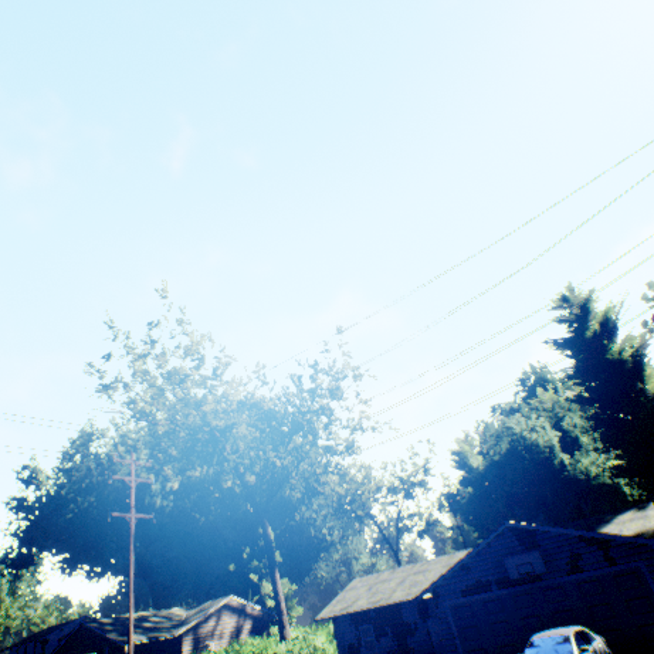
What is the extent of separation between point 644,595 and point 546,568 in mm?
3524

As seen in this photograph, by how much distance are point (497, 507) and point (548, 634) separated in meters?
43.9

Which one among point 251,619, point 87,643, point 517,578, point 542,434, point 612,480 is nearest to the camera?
point 517,578

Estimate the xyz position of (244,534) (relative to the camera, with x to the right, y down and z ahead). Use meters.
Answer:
(-11.44, 28.68, 59.82)

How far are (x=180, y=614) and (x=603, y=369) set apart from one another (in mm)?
41099

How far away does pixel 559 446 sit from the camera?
55586 millimetres

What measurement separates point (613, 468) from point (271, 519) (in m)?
45.2

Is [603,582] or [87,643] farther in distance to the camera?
[87,643]

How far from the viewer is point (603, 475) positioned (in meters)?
44.1

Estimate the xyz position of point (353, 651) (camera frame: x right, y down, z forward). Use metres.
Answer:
(1.68, 21.67, 28.95)

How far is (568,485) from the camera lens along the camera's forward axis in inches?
1956

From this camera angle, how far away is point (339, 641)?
29.7 meters

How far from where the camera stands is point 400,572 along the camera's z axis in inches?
1289

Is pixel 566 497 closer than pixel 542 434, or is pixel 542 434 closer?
pixel 542 434

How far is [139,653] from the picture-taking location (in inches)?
1408

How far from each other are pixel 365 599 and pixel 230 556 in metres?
34.6

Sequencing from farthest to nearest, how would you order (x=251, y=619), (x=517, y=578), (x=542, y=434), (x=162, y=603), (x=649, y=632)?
1. (x=162, y=603)
2. (x=542, y=434)
3. (x=251, y=619)
4. (x=517, y=578)
5. (x=649, y=632)

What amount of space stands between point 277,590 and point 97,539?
122 ft

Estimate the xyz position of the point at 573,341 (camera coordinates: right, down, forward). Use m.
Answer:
(21.01, 1.55, 40.39)

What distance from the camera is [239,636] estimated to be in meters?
37.9

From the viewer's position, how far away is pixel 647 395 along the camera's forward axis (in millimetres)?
36557

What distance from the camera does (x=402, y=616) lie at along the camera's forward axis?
92.3ft

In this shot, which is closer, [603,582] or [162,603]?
[603,582]
